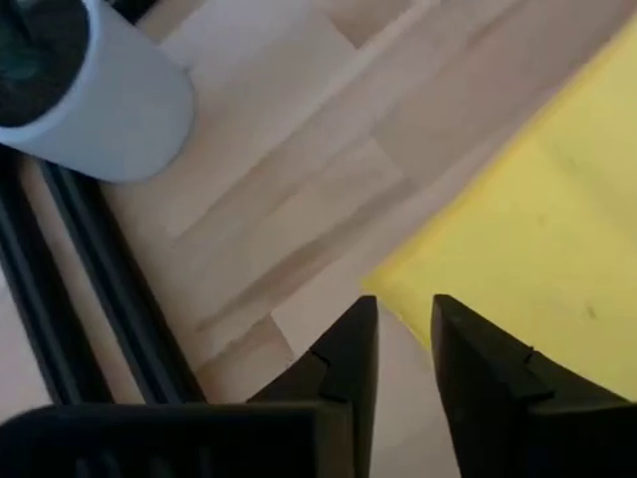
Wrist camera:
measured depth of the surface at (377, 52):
25 cm
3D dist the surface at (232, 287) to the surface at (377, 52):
16 cm
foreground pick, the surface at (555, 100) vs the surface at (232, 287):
the surface at (555, 100)
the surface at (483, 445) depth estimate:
7 cm
